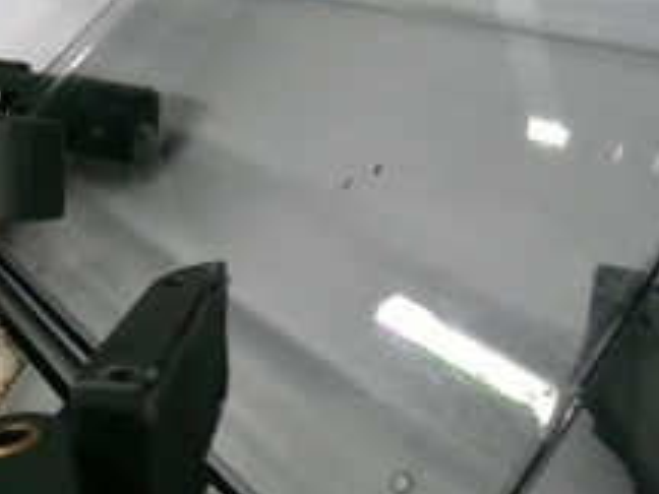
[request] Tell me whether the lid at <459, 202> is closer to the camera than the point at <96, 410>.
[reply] no
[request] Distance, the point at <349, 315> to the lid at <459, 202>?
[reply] 3.5 centimetres
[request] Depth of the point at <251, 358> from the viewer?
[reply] 15.9 centimetres
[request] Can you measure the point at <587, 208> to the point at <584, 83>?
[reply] 3.6 centimetres
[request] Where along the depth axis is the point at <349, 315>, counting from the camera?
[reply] 14.9 centimetres
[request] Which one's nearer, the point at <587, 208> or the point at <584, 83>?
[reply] the point at <587, 208>
